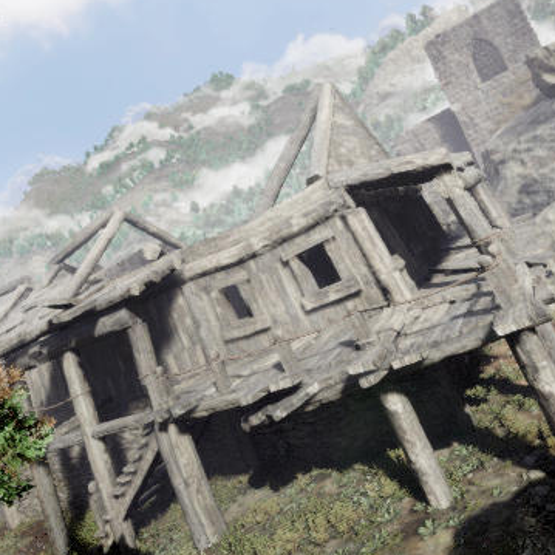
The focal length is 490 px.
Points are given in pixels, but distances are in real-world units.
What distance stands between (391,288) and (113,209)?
40.7ft

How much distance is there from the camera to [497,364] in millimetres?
12361

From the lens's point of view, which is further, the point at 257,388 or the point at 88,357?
the point at 88,357

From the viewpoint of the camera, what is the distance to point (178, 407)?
32.0 feet

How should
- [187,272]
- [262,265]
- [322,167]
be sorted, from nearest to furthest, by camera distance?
[322,167]
[262,265]
[187,272]

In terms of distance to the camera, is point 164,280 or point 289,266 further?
point 164,280

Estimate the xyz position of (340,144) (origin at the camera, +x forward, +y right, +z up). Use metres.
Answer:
(13.02, 1.67, 3.61)

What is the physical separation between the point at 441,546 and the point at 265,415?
10.2 ft

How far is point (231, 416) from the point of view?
12.3m

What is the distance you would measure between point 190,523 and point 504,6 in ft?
109

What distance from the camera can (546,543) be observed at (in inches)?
262

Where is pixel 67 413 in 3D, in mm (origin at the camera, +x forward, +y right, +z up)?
(15245, -6412, -4045)

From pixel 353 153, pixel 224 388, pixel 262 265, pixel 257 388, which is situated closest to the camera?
pixel 257 388

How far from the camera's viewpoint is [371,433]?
36.1 ft

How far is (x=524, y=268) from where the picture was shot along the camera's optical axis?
8.91m

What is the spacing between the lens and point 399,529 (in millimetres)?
8228

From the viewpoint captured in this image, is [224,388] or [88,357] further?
[88,357]

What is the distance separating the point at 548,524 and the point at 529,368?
193cm

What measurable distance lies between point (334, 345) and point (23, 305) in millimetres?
13562

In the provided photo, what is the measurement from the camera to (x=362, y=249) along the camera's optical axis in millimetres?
10297

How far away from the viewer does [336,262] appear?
10.6 meters

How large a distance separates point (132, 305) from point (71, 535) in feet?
24.7

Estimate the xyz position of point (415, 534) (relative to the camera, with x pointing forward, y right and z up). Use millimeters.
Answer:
(7957, 2028, -3772)
